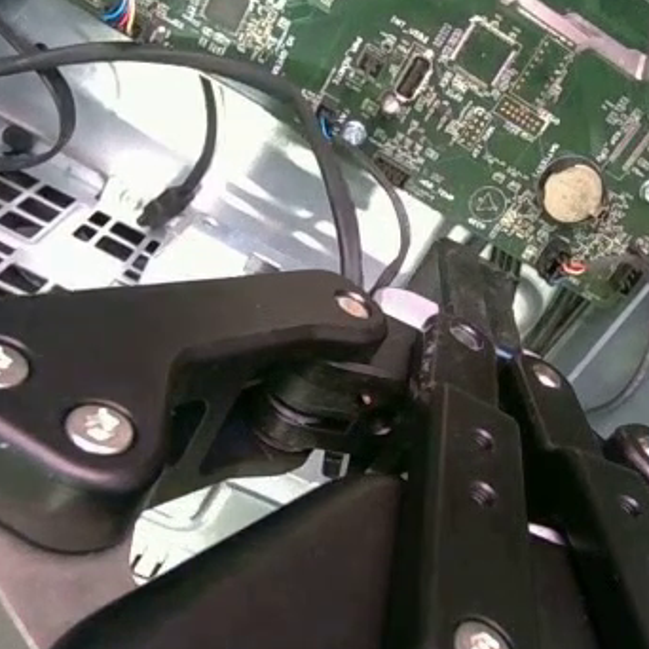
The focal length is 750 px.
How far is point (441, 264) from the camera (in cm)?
15.6
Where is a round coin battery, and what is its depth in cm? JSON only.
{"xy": [570, 192], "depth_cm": 25.0}
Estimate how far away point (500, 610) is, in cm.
6.8
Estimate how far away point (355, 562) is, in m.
0.075
